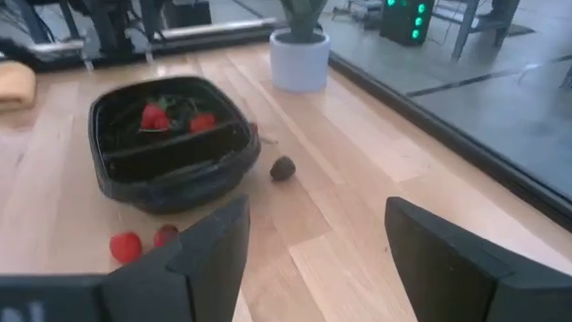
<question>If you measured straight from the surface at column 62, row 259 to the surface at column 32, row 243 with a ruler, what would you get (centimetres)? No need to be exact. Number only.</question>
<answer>4</answer>
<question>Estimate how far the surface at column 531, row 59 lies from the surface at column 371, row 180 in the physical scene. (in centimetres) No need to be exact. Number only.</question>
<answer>357</answer>
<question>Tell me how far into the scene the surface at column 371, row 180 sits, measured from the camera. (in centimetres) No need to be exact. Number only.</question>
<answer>35</answer>
